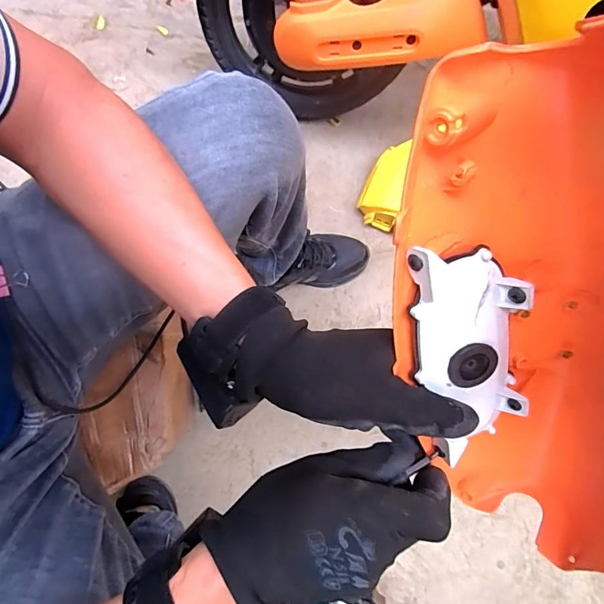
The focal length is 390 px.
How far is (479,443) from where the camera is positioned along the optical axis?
29.6 centimetres

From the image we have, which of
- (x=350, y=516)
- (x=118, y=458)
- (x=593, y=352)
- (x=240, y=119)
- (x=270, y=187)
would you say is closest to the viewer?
(x=350, y=516)

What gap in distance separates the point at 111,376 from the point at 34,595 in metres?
0.278

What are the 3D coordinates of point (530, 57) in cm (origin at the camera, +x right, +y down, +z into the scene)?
(9.0, -9.6, 16.5)

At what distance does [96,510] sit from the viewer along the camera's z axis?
36.2cm

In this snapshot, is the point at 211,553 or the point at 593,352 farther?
the point at 593,352

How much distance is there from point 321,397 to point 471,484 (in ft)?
0.543

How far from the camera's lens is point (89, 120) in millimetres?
235

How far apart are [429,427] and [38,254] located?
335 mm

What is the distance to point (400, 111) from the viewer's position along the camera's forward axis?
898 millimetres

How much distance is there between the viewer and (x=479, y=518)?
2.286 feet

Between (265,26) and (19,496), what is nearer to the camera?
(19,496)

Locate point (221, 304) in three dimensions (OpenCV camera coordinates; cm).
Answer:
(-5.0, 0.2, 23.8)

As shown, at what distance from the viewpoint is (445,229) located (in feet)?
0.666

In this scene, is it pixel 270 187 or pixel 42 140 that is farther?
pixel 270 187

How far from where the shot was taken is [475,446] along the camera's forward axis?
0.296 meters

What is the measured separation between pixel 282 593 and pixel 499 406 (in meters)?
0.171

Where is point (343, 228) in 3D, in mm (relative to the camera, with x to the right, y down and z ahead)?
(83, -148, 819)

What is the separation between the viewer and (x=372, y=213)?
2.577 ft

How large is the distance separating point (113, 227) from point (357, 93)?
0.699m

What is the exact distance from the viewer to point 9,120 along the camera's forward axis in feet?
0.728

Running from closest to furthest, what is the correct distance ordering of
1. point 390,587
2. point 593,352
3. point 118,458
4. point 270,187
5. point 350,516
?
point 350,516, point 593,352, point 270,187, point 118,458, point 390,587

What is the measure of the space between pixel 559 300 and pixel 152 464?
48.9 cm
